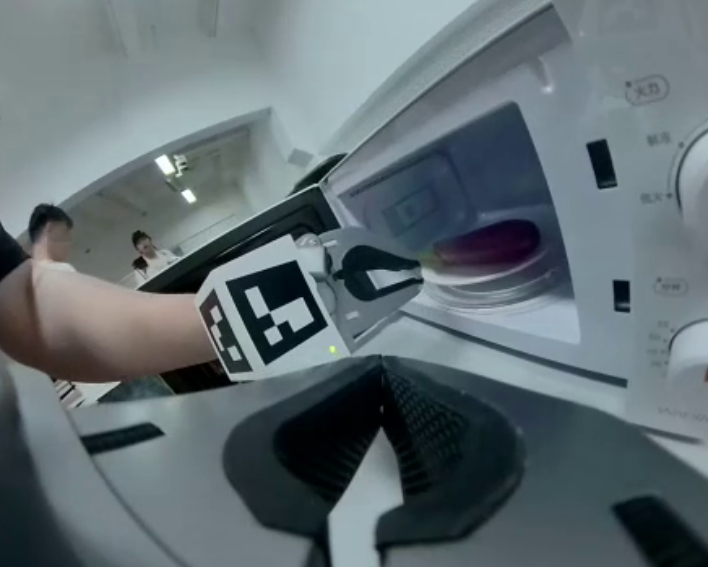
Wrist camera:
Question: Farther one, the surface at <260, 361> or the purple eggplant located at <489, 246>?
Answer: purple eggplant located at <489, 246>

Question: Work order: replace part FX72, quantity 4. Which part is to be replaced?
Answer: FX72

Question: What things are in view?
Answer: Microwave, eggplant, grippers, an arm, people, ceiling lights

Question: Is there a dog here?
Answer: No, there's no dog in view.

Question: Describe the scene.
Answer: A hand-held gripper with black-and-white square markers reaches toward an open white microwave with a purple vegetable inside. Another gripper's dark jaws fill the foreground. Behind them is a pale room with ceiling lights and two people in the background.

